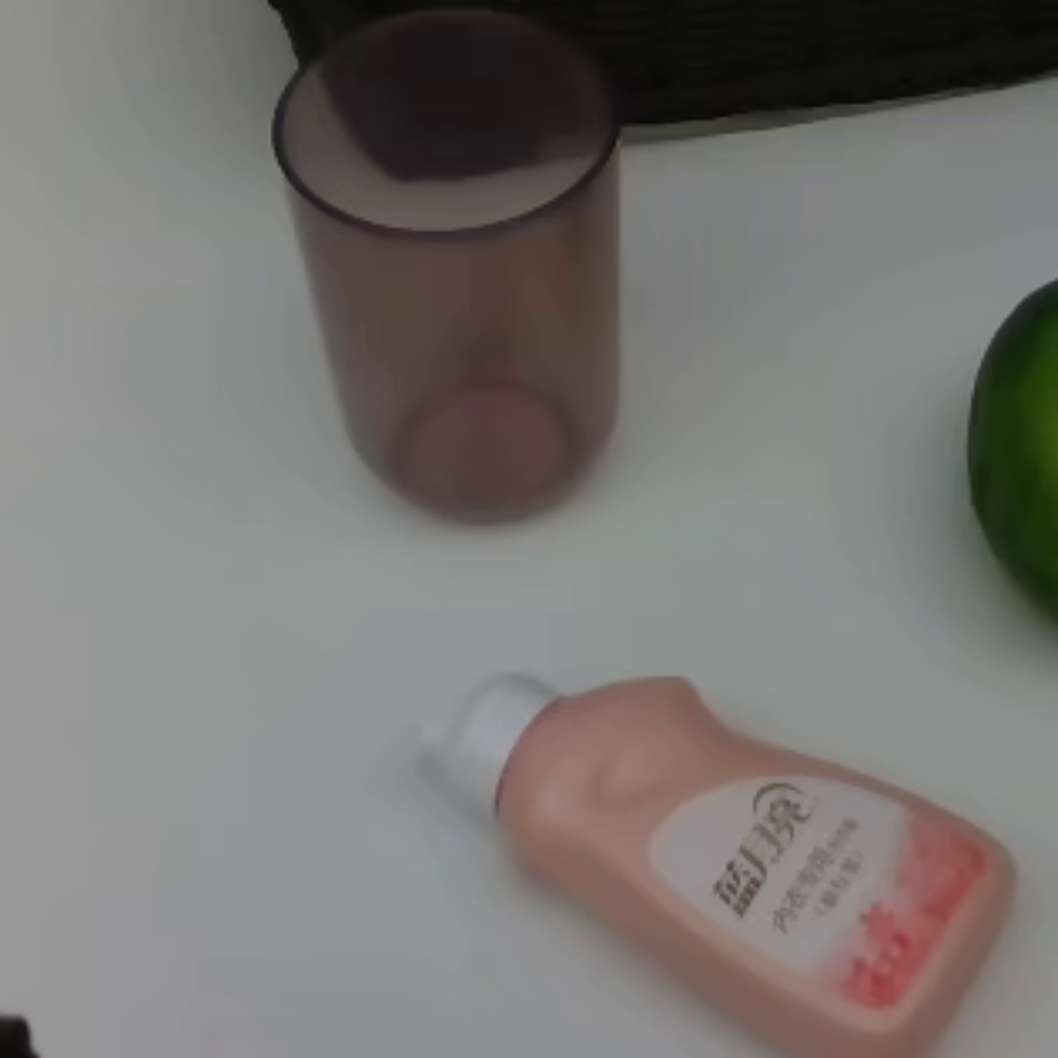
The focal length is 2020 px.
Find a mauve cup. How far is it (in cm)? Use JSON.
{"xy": [450, 259], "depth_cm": 38.8}
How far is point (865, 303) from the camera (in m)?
0.508
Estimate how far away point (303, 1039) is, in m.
0.392
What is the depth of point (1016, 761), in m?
0.429
